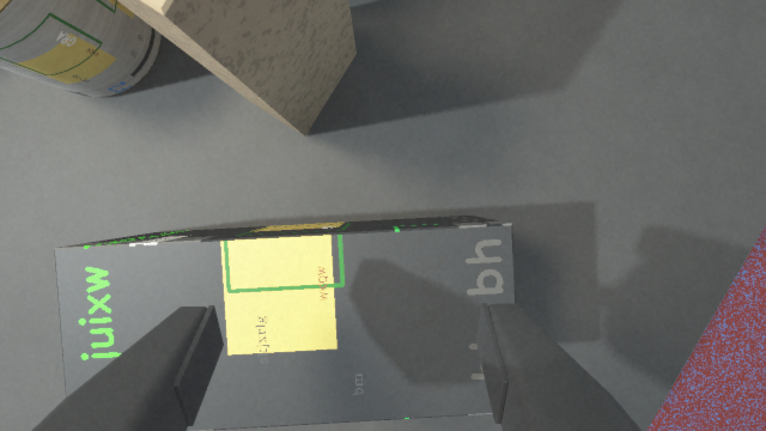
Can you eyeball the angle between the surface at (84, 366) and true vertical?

90 degrees

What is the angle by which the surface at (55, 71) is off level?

90 degrees

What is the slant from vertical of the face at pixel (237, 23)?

0 degrees

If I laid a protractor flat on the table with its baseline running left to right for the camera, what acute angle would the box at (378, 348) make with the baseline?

3 degrees

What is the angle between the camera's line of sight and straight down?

2 degrees

